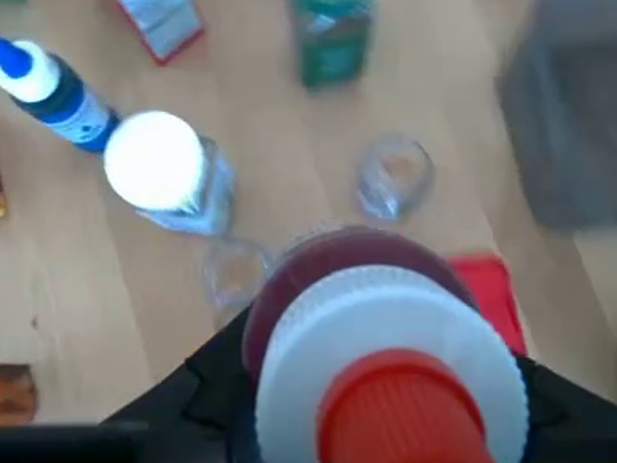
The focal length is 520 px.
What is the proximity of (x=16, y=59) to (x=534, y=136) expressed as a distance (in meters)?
0.280

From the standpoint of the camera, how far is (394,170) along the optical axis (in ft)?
0.929

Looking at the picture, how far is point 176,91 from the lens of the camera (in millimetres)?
351

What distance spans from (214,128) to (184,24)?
0.222 ft

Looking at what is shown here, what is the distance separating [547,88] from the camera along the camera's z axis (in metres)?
0.267

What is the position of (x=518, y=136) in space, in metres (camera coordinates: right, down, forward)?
(0.132, -0.060, 0.327)

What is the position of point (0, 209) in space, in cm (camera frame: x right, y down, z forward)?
(-20.1, -1.4, 33.4)

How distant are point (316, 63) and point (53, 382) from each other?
258mm

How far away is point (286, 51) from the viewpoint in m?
0.354

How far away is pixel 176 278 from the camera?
1.097 feet

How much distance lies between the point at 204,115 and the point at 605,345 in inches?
11.70

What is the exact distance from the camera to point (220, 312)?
33.1 centimetres

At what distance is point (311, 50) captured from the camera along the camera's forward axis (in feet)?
0.945

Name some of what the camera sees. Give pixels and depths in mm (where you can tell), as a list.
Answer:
- blue bottle (53,91): 266 mm
- small bottle (381,380)
- white collar (318,347): 53 mm
- white-capped jar (161,165): 232 mm

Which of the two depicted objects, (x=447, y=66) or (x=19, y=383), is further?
(x=447, y=66)

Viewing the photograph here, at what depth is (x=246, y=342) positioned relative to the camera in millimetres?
80

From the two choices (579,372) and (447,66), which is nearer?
(579,372)
